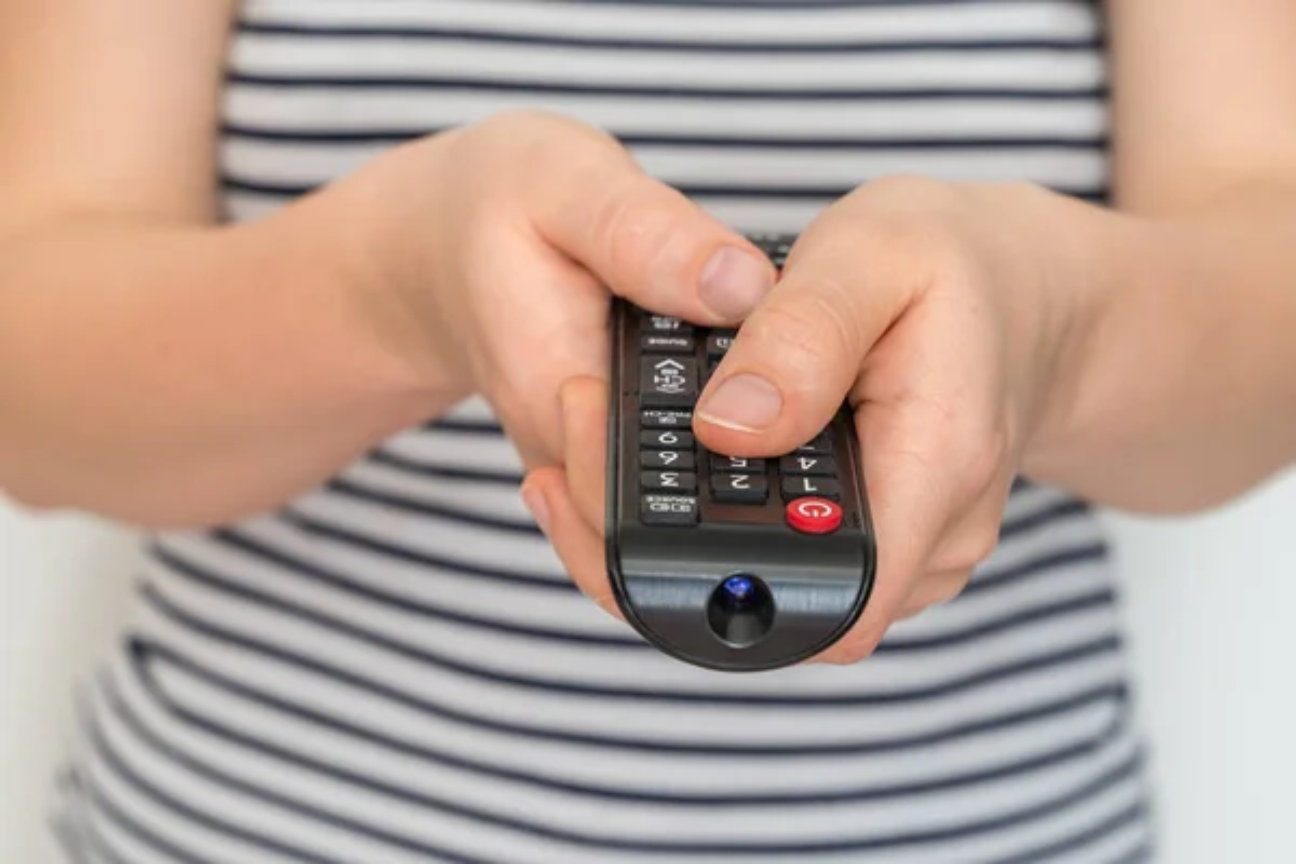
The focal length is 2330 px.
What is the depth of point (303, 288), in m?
0.55
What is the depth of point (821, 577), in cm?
41.3
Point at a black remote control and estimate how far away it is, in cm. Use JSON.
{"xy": [724, 513], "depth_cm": 42.6}
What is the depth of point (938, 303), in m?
0.46
